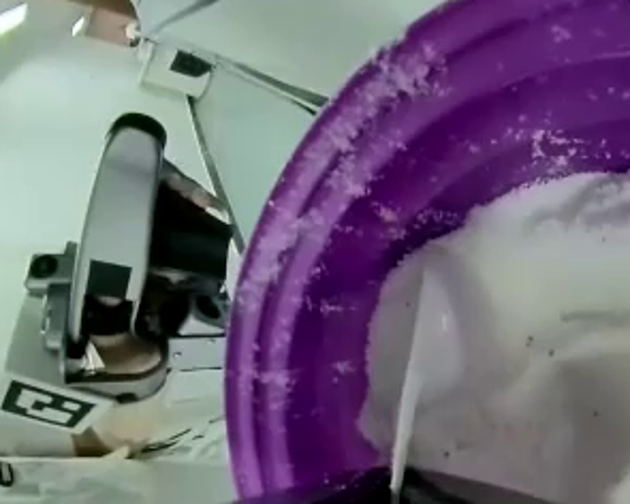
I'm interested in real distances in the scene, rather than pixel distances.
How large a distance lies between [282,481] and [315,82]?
1.342 ft

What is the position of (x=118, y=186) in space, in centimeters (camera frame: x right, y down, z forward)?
(-7.9, -2.8, 12.7)

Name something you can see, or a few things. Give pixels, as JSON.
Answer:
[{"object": "thin white scoop handle", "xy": [408, 402]}, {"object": "purple bowl", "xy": [336, 206]}]

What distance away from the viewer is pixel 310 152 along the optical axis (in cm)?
6.3

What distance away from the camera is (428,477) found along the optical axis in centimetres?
7.8

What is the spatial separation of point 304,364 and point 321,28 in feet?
0.973

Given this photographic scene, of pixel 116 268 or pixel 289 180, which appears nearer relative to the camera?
pixel 289 180

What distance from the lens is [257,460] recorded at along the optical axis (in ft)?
0.291

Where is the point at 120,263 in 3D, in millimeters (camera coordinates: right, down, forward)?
(-86, 3, 141)

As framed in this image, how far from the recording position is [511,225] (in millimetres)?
93

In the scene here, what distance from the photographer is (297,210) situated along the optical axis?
7.1 centimetres

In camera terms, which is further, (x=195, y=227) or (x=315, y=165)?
(x=195, y=227)

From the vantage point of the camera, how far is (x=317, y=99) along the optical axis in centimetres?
46.1

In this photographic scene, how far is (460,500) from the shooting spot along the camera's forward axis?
0.060 meters

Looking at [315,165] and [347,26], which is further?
[347,26]

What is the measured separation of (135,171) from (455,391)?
0.149 m

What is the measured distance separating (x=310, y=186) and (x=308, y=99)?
1.552ft

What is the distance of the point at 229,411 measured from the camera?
83 millimetres
